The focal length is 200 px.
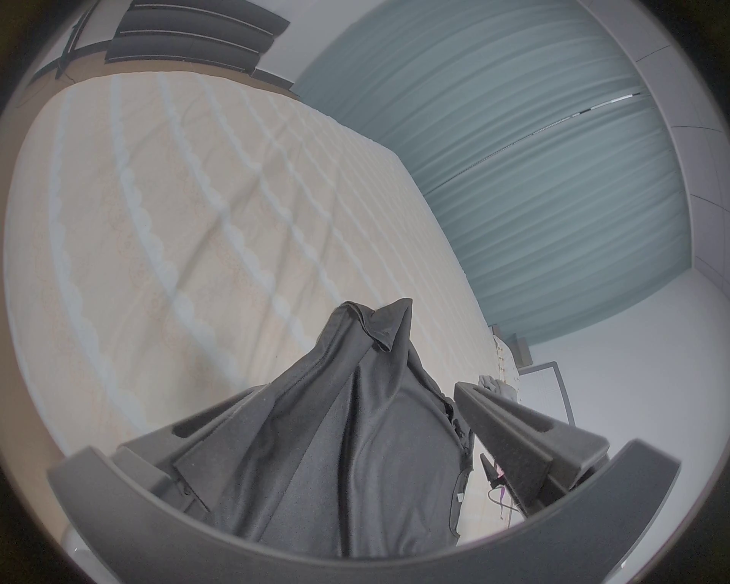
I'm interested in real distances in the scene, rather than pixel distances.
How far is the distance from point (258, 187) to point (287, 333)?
0.589ft

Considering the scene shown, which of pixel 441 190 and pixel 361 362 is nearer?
pixel 361 362

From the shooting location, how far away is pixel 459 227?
1.370m

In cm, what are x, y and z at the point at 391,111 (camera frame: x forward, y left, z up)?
(115.1, -20.6, 134.9)

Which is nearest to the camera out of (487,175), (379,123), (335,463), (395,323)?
(335,463)

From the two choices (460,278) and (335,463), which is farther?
(460,278)

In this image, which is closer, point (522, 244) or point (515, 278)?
point (522, 244)

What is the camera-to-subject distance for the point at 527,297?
1365 mm

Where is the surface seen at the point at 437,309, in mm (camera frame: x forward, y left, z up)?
(520, -201, -47)

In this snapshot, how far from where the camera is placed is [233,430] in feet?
0.191

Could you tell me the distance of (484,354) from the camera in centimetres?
87.1

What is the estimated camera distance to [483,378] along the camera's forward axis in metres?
0.636

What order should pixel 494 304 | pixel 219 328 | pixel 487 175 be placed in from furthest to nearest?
pixel 494 304
pixel 487 175
pixel 219 328

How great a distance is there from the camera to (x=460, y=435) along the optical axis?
373 millimetres

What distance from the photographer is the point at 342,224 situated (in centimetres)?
31.4

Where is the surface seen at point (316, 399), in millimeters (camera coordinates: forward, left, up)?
(165, 44, -99)

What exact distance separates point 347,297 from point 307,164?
0.249 m

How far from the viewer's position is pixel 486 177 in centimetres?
112.3

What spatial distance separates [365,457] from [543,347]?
209.1 centimetres

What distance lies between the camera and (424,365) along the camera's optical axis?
35.7 cm

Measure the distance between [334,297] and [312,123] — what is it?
0.452 m

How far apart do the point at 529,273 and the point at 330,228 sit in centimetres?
167.9

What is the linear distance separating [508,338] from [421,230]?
65.26 inches
